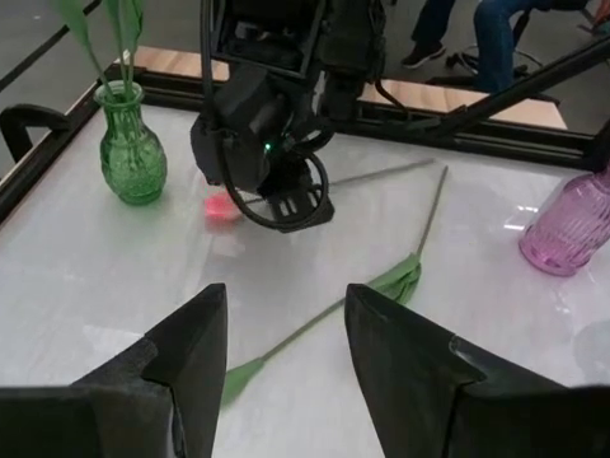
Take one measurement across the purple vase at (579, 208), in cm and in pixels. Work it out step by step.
Physical size ≈ 6.2 cm
Edge pixels: (563, 191), (609, 238)
Apparent size = √((609 − 563)² + (238 − 191)²) = 66 px
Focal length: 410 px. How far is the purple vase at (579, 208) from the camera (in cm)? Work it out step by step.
Depth = focal length × physical size ÷ apparent size = 410 × 6.2 ÷ 66 = 38.5 cm
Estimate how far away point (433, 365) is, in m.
0.065
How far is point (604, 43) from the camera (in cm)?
46.4
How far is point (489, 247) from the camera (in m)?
0.470
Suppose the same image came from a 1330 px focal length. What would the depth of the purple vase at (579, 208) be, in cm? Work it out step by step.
Depth = focal length × physical size ÷ apparent size = 1330 × 6.2 ÷ 66 = 124.9 cm
